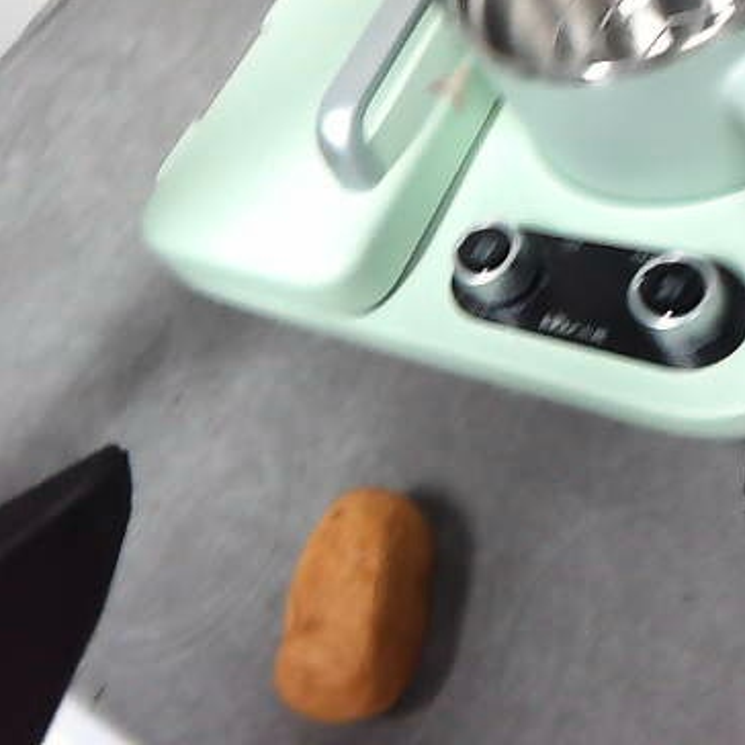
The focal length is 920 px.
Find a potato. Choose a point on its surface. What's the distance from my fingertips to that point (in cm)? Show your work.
Where the fingertips would meet: at (445, 472), depth ≈ 12.3 cm
Potato: at (361, 590), depth ≈ 36.1 cm
Forward = object depth - fingertip depth = 36.1 - 12.3 = 23.8 cm
Right of the fingertips ≈ -3.1 cm
Down from the fingertips ≈ 10.3 cm
Straight-line distance = √(forward² + right² + down²) = √(23.8² + (-3.1)² + 10.3²) = 26.1 cm
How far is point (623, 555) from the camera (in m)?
0.37
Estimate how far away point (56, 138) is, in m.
0.77
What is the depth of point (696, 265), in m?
0.34
